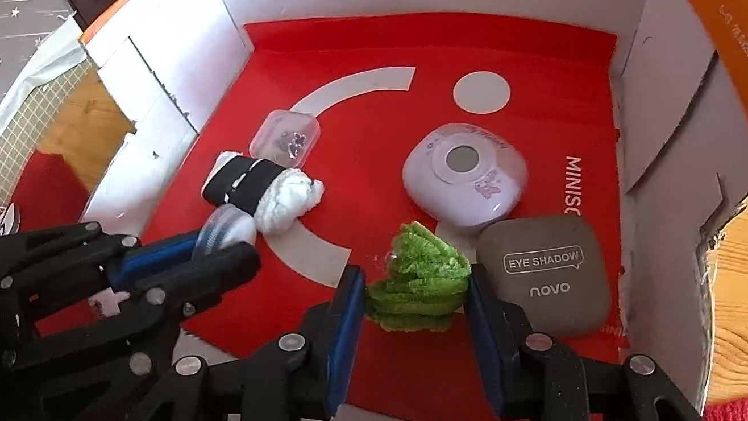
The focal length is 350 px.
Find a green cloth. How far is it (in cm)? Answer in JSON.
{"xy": [418, 277], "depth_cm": 10.7}
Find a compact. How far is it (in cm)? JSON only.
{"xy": [545, 274], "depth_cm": 11.4}
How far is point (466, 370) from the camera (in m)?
0.117
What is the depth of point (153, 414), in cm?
4.6
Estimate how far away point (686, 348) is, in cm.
7.4
